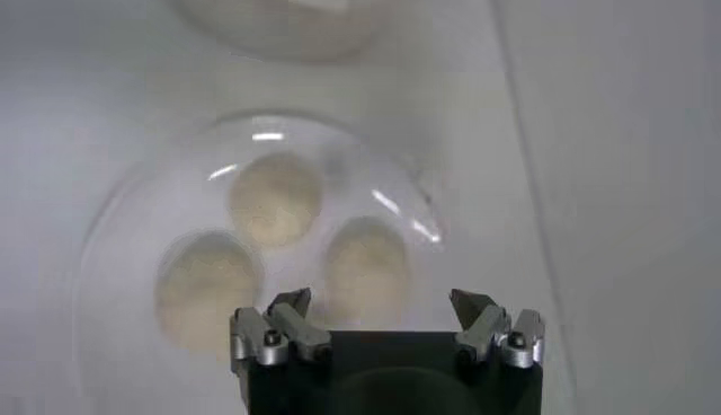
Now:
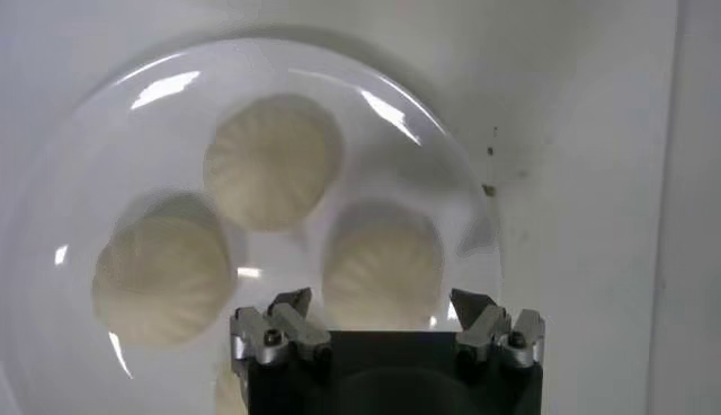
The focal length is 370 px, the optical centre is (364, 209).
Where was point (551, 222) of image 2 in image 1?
[474, 221]
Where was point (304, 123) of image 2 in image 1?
[299, 169]
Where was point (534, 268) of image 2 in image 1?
[469, 254]
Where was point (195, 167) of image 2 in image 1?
[224, 206]
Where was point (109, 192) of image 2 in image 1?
[161, 230]
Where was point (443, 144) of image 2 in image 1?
[394, 175]
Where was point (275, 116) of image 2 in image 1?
[279, 166]
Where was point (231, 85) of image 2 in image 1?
[247, 147]
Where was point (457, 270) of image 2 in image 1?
[417, 260]
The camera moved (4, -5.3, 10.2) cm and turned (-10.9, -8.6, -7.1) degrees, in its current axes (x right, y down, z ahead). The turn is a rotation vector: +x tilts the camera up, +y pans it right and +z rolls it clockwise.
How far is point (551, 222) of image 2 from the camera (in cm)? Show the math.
Match in image 1: (474, 221)
Lens distortion: small
Without the rotation = (474, 221) rotated by (10.9, 8.6, 7.1) degrees = (541, 167)
Parallax in y = 167 − 222 = -55 px
Pixels from centre = 167 − 209 = -42 px
Depth = (focal length × move down − pixels from centre × move ahead) ÷ parallax = (370 × (-5.3) − (-42) × 10.2) ÷ (-55) = (-1961 − (-428.4)) ÷ (-55) = -1532.6 ÷ (-55) = 27.9 cm
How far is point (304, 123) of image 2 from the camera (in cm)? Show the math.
Match in image 1: (299, 169)
Lens distortion: small
Without the rotation = (299, 169) rotated by (10.9, 8.6, 7.1) degrees = (364, 92)
Parallax in x = 364 − 304 = 60 px
Pixels from centre = 364 − 364 = 0 px
Depth = (focal length × move right − pixels from centre × move ahead) ÷ parallax = (370 × 4 − 0 × 10.2) ÷ 60 = (1480 − 0) ÷ 60 = 1480 ÷ 60 = 24.7 cm
